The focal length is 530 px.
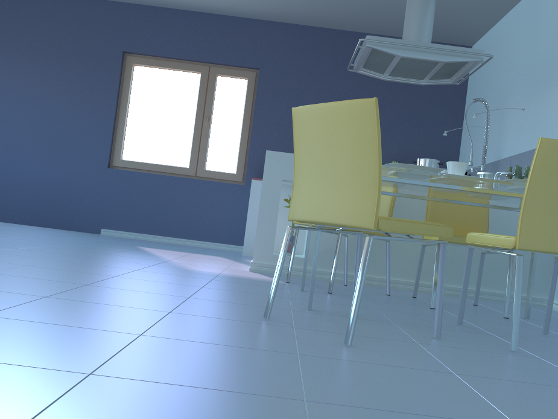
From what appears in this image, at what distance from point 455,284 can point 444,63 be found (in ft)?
4.95

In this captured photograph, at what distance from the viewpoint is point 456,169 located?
227cm

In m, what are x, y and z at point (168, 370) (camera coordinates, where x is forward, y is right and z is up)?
(1.04, -0.22, -0.31)

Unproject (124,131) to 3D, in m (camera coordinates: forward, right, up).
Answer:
(5.79, -1.66, 0.83)

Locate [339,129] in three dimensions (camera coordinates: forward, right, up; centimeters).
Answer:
(159, 18, 24)

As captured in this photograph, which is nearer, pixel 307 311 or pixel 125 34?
pixel 307 311

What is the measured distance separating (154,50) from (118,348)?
202 inches

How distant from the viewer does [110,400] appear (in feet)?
2.75

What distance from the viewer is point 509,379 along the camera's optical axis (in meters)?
1.32

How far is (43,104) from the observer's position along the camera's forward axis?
5749mm

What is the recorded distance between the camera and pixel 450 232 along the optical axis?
5.80 ft

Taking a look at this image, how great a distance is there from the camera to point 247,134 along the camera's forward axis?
5.78m

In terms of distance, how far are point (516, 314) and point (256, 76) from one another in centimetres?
458

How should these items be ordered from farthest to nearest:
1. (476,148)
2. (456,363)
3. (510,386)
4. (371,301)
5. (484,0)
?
(476,148) → (484,0) → (371,301) → (456,363) → (510,386)

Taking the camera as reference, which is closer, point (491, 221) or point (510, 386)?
point (510, 386)

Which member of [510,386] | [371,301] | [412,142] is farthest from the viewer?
[412,142]

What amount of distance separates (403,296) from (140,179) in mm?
3523

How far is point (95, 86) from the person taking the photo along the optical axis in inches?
227

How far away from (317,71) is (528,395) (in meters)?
4.96

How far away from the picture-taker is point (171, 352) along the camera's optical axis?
118 centimetres

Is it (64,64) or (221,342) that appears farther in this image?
(64,64)

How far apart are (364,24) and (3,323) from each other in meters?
5.05

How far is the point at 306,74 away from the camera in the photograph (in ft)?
18.9
